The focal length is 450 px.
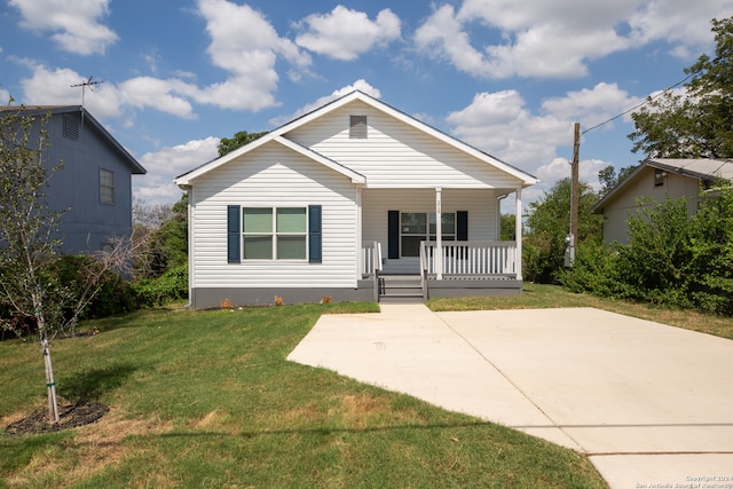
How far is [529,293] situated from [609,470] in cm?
1070

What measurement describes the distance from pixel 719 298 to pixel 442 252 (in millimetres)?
6373

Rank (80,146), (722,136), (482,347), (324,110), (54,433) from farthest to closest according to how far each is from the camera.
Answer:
(722,136), (80,146), (324,110), (482,347), (54,433)

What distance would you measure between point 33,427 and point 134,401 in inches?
33.9

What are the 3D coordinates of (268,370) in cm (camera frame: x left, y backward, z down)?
(123, -566, 158)

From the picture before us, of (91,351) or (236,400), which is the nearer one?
(236,400)

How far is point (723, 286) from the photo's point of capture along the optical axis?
9.62m

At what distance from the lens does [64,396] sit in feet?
16.8

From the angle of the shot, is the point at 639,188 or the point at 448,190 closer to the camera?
the point at 448,190

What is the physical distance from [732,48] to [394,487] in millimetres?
32248

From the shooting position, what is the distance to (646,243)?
38.0 feet

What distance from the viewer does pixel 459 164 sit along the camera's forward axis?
13.0 m

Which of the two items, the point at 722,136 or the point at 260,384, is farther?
the point at 722,136

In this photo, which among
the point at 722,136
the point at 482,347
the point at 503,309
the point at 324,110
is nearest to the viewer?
the point at 482,347

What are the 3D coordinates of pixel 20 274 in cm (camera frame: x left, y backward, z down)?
(348, -454, 30)

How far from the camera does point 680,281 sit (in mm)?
11055

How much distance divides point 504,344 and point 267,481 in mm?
5041

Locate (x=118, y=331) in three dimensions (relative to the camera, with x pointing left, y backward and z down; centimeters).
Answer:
(506, -922, 178)

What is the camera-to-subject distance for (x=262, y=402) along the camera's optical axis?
177 inches

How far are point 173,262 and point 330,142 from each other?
11.2 metres

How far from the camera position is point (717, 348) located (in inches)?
270

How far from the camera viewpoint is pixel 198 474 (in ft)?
10.5

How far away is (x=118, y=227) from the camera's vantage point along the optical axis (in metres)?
19.4
